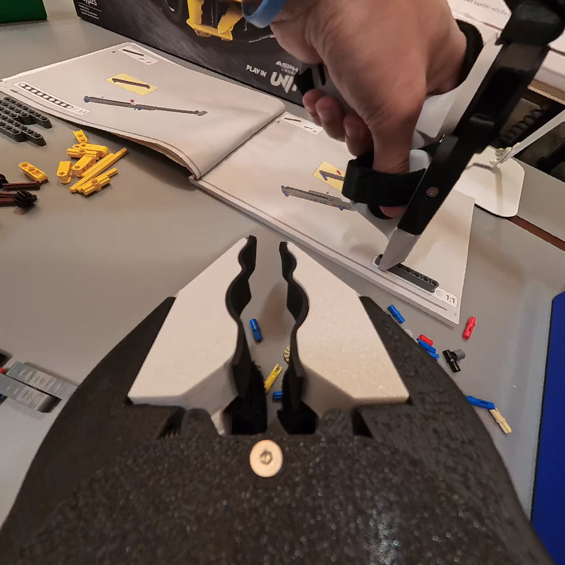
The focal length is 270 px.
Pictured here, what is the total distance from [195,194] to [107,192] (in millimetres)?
75

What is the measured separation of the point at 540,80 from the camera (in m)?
0.234

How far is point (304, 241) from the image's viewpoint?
24.4 centimetres

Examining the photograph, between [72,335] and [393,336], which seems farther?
[72,335]

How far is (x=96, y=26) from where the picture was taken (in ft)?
1.250

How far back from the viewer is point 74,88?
29.3 centimetres

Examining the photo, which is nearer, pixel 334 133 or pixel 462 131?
pixel 462 131

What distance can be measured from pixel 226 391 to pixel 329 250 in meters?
0.190

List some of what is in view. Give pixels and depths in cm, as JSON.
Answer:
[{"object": "black set box", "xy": [158, 19], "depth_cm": 35.2}, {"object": "short dark grey beam", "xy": [415, 276], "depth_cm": 24.6}, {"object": "long grey beam assembly", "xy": [18, 386], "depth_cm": 14.4}]

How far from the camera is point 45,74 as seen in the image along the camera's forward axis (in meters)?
0.295

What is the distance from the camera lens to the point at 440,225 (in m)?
0.295

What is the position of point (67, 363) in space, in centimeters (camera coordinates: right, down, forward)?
(-12.8, 4.8, 15.8)

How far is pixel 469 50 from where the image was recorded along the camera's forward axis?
143 millimetres

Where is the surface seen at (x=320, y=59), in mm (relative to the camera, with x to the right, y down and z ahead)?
(21, -125, 147)

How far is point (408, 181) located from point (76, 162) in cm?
28.3

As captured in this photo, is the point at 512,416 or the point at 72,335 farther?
the point at 512,416

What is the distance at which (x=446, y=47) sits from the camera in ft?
0.442

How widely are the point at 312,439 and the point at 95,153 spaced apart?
301mm
